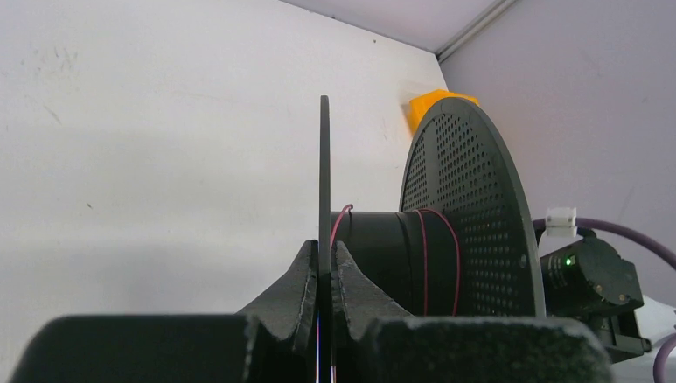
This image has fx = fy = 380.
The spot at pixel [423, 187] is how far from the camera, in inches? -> 8.7
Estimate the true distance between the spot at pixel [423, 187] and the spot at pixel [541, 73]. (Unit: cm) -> 76.4
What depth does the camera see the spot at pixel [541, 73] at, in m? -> 0.826
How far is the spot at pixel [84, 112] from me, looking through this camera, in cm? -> 45.7
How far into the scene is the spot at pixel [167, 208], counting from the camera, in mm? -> 469
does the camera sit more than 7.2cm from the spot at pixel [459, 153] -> Yes.
